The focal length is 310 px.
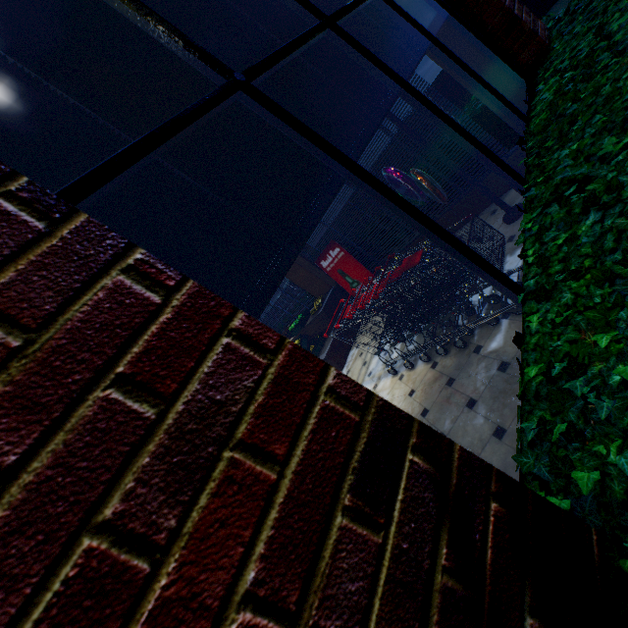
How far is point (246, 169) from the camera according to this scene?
1.57 m

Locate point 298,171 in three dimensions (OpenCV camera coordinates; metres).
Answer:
(-0.08, -0.79, 1.73)

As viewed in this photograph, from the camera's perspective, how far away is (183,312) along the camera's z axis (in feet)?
1.90

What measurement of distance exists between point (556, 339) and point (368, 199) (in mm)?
4972

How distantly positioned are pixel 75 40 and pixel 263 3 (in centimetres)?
151

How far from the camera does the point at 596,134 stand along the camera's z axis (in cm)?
171

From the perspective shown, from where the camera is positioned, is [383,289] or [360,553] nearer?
[360,553]

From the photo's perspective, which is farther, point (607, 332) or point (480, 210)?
point (480, 210)

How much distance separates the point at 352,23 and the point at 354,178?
2.36 m

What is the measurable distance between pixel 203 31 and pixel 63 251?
81.6 inches

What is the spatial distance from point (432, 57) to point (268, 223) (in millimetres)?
3653

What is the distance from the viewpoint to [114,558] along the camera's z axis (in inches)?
16.3

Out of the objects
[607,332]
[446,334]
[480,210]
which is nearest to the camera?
[607,332]

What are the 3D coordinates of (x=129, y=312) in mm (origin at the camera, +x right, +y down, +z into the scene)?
(-320, -3, 542)

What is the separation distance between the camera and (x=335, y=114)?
6.88 ft

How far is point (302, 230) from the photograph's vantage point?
1.57 meters

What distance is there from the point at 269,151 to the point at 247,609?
5.93 ft

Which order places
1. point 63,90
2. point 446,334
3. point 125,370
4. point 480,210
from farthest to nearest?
point 480,210
point 446,334
point 63,90
point 125,370

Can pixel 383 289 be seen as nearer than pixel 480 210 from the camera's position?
Yes

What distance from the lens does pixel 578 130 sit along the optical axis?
1.88m

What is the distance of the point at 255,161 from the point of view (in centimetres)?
162

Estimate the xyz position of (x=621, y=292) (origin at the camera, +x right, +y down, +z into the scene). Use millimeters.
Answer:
(1073, -74, 1096)

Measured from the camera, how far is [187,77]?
1660mm
